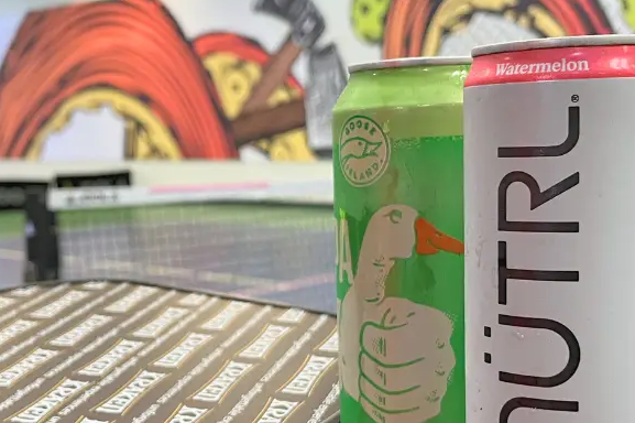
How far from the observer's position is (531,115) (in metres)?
0.40

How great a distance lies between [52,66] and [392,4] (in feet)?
17.6

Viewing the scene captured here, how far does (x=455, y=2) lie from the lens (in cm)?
850

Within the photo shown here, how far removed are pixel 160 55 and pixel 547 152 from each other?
1107 centimetres

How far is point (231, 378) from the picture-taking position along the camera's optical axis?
66cm

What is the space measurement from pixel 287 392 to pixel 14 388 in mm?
191

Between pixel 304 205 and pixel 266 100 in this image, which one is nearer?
pixel 304 205

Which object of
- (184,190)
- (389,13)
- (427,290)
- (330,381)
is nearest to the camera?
(427,290)

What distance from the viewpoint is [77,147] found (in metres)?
12.2

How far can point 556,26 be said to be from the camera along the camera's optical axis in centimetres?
786

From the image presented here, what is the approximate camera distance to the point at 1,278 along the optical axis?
5767 millimetres

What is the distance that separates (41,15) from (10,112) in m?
1.49

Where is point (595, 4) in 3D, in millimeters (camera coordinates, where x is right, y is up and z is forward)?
(2237, 1665, 7818)

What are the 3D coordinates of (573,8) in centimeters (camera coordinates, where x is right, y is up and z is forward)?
(209, 166, 793)

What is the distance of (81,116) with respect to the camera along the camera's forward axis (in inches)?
476

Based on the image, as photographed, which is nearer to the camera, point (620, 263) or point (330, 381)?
point (620, 263)

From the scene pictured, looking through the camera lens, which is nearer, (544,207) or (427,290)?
(544,207)

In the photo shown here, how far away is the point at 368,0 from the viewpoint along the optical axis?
361 inches

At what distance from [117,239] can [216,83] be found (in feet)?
17.6

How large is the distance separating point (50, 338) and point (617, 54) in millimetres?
523

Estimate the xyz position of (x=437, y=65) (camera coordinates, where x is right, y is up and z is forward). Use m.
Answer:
(0.06, 0.08, 0.50)

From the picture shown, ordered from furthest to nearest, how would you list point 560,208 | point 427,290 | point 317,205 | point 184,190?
point 317,205 → point 184,190 → point 427,290 → point 560,208

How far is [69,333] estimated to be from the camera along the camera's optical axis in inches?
30.6
